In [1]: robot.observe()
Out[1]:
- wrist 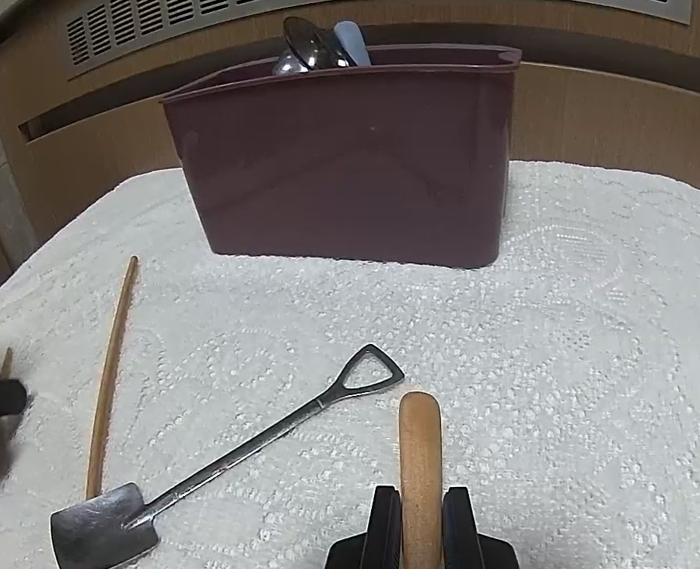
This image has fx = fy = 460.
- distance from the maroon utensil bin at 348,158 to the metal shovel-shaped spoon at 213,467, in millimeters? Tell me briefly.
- Around 146 millimetres, point to point.
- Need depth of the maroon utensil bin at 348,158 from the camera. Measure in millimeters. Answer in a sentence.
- The depth is 215 millimetres.
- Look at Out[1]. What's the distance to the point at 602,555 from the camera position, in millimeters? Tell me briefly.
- 103 millimetres, roughly.
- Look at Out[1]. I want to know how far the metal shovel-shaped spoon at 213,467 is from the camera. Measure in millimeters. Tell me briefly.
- Maybe 152 millimetres.
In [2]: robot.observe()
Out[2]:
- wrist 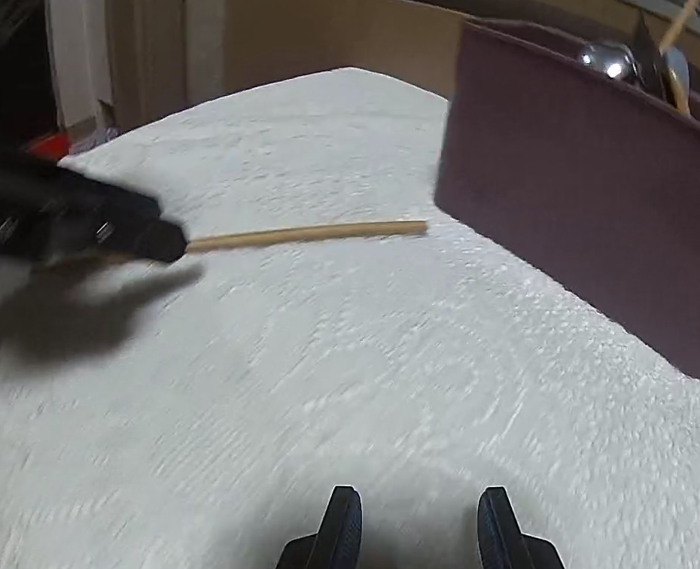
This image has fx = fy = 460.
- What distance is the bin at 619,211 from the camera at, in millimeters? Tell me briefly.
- Estimated at 168 millimetres.
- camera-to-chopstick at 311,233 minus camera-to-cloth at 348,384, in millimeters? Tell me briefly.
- 63 millimetres behind.
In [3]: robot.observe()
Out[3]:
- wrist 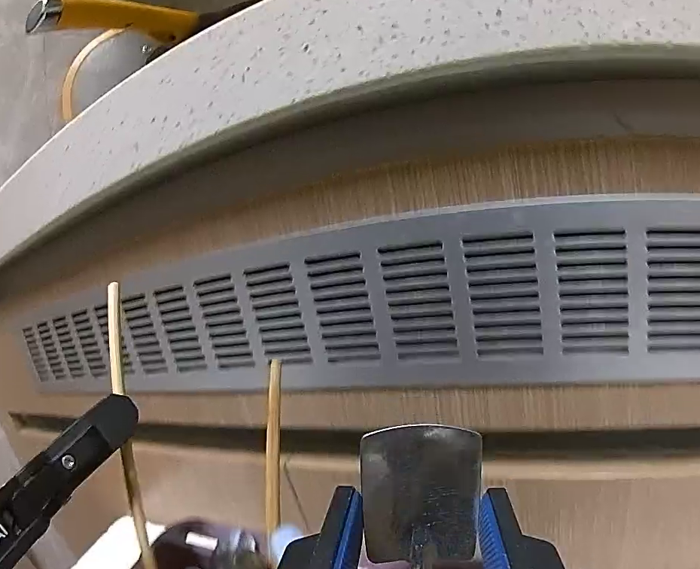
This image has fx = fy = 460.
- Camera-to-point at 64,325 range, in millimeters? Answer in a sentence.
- The point at 64,325 sits about 324 millimetres away.
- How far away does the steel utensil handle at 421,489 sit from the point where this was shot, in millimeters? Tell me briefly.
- Roughly 110 millimetres from the viewpoint.
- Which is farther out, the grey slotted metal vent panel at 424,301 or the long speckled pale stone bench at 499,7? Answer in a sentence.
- The grey slotted metal vent panel, it's more distant.
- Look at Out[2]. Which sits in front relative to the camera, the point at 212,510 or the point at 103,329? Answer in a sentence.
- It looks like the point at 212,510 is nearer.
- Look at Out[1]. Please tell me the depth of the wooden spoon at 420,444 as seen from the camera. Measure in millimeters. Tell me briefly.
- Maybe 137 millimetres.
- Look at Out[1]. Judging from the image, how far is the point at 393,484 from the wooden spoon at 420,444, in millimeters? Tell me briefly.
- Roughly 16 millimetres.
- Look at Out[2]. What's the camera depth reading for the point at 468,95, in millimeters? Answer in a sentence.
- I'd estimate 201 millimetres.
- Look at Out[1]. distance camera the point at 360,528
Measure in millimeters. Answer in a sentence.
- The point at 360,528 sits about 126 millimetres away.
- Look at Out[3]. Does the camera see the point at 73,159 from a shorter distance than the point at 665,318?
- no
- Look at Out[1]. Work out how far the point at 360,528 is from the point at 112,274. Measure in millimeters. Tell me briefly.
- roughly 248 millimetres
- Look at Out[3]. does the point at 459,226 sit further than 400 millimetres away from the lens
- no
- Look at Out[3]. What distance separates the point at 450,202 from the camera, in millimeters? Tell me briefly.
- Close to 183 millimetres.
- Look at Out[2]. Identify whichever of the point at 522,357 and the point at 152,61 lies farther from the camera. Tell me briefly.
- Farther: the point at 152,61
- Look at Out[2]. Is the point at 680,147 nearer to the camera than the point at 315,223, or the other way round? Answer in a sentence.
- I'd say the point at 680,147.
